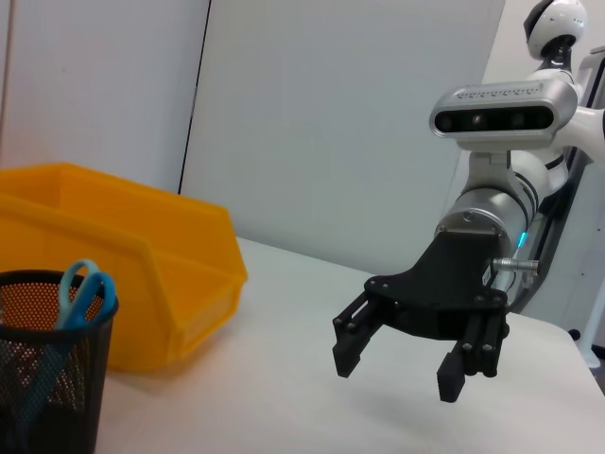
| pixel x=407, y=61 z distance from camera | 0.796 m |
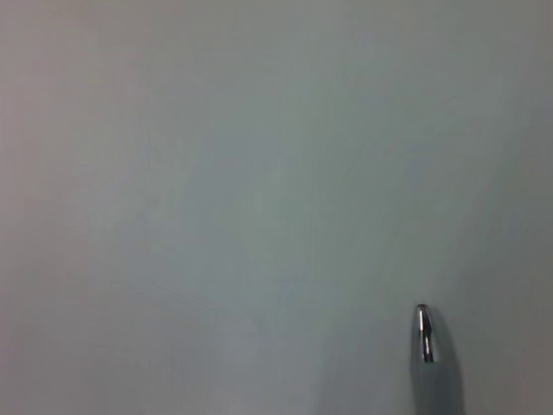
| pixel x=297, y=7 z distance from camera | 0.191 m |
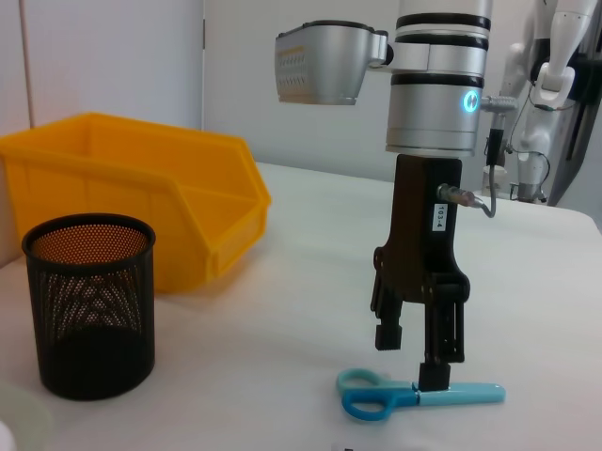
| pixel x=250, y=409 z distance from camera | 0.395 m |
